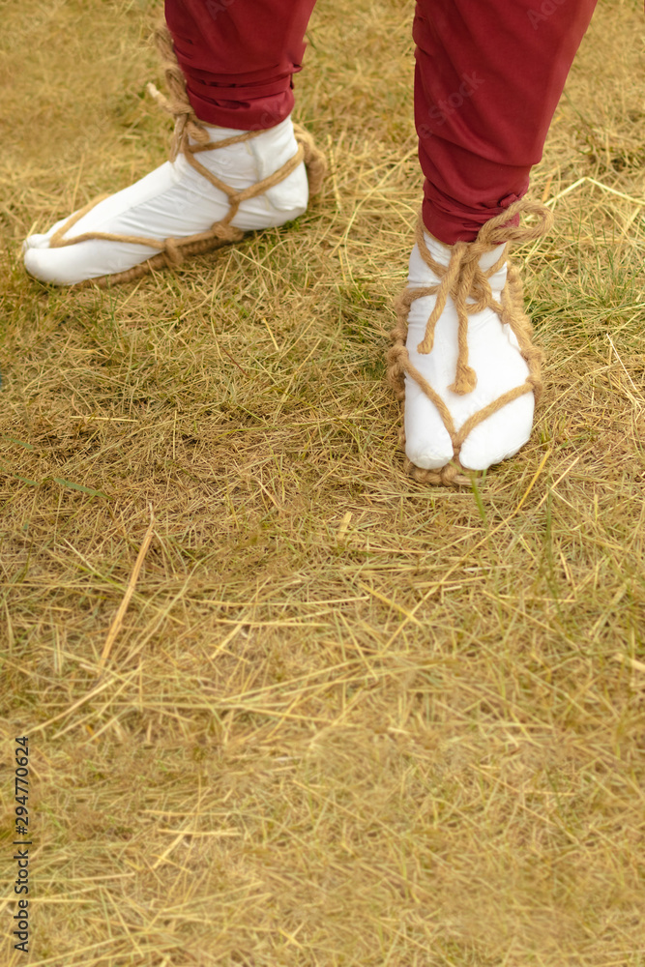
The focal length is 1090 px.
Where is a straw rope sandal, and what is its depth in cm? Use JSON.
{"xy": [191, 156], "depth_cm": 84.7}
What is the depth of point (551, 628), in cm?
67.8
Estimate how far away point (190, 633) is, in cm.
69.1
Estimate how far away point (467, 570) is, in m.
0.70
